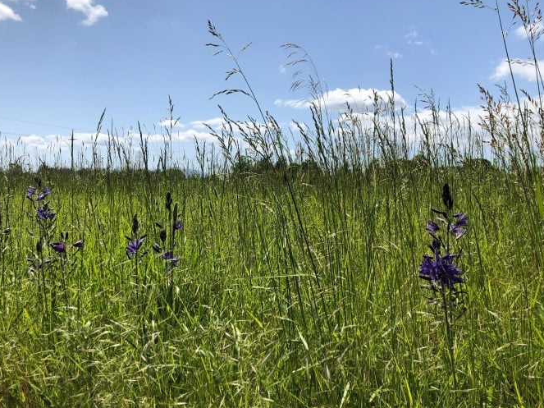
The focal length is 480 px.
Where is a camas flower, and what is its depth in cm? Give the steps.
Position in the image: (441, 270)
Edge pixels: (422, 261), (463, 281)
Span in pixels = √((463 - 422)² + (281 - 261)²) = 46 px
Real span ≈ 8.5 cm
Depth = focal length · real span / span in pixels = 480 · 8.5 / 46 = 88.7 cm
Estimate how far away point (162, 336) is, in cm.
116.8
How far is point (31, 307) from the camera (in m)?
1.30
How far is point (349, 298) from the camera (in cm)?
105.2
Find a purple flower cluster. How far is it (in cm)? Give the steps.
Position in the image: (444, 258)
Edge pixels: (444, 309), (445, 184)
Span in pixels = √((445 - 444)² + (309 - 184)²) = 125 px
Real span ≈ 23.9 cm
Depth = focal length · real span / span in pixels = 480 · 23.9 / 125 = 91.8 cm
